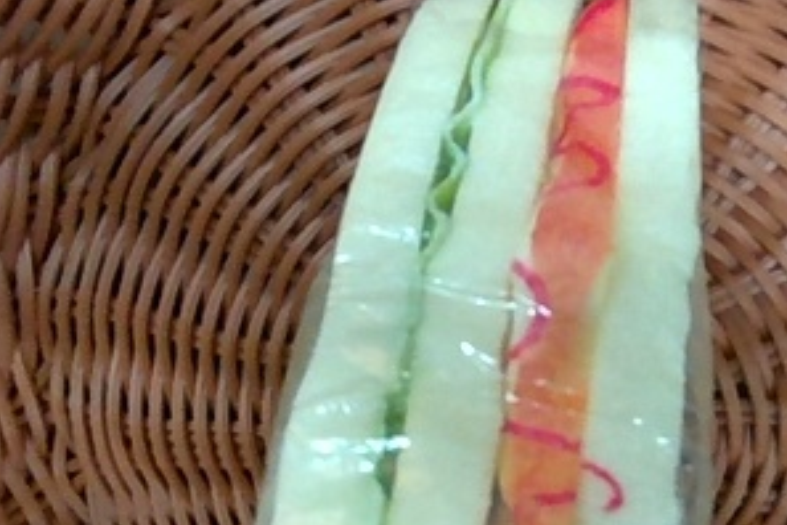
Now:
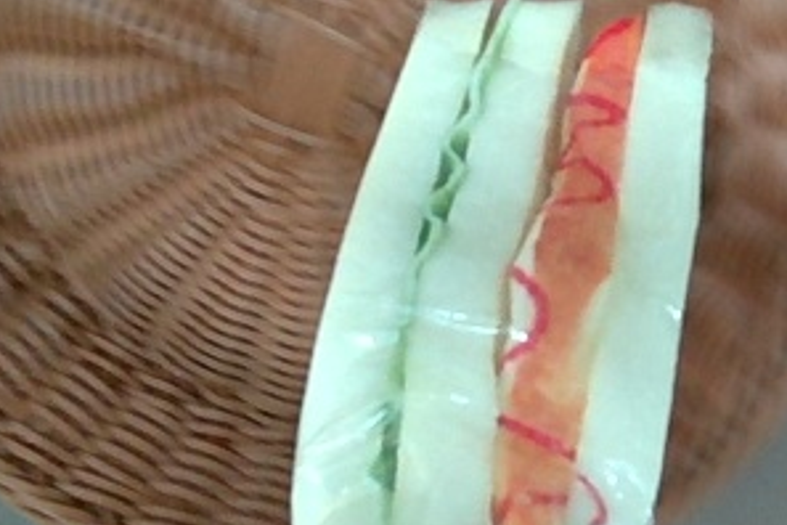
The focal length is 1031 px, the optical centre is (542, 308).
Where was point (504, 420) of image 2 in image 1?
moved
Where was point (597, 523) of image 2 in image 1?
moved
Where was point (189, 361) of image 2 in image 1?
out of view
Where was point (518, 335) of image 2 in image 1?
moved
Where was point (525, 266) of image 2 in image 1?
moved
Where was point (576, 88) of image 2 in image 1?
moved
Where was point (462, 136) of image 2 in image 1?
moved
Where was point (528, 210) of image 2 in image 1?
moved
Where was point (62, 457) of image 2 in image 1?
out of view
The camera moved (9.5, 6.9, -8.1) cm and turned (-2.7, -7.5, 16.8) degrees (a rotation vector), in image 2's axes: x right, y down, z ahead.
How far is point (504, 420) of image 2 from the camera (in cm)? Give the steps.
In image 1: it moved, so can't triangulate
Estimated depth: about 13.6 cm
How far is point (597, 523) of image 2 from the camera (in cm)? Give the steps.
In image 1: it moved, so can't triangulate
Estimated depth: about 13.1 cm
